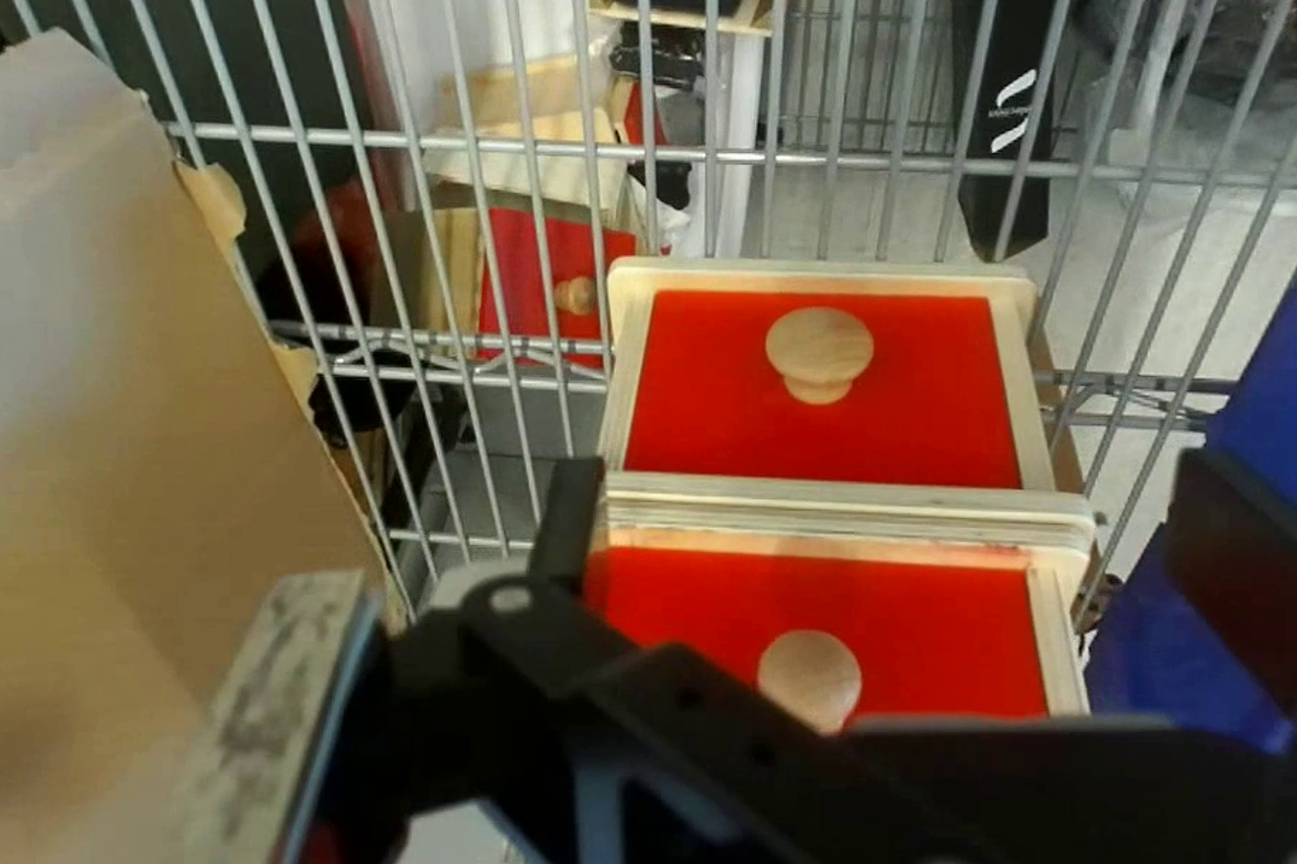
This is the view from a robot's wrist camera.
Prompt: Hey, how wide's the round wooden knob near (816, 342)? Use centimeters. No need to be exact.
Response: ~3 cm

